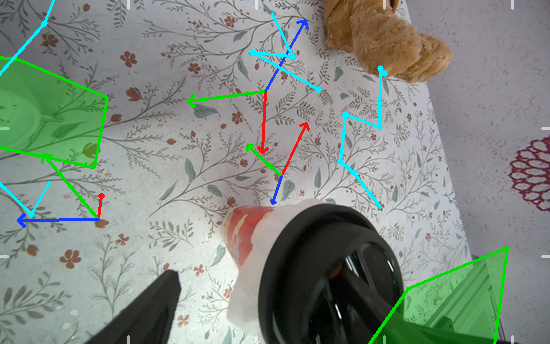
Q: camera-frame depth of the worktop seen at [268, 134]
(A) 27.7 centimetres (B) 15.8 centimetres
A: A
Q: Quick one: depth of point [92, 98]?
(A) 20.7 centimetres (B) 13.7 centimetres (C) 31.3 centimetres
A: A
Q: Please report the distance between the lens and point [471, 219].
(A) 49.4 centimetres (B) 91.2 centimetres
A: A
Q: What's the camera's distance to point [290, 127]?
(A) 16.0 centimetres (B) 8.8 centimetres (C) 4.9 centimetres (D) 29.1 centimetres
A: D
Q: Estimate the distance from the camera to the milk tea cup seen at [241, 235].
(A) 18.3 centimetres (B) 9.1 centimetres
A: A
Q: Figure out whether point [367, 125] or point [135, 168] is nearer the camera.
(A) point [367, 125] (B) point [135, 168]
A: B
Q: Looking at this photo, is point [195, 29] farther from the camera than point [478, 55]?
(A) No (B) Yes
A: A
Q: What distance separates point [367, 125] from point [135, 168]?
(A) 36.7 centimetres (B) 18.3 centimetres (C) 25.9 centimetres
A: A
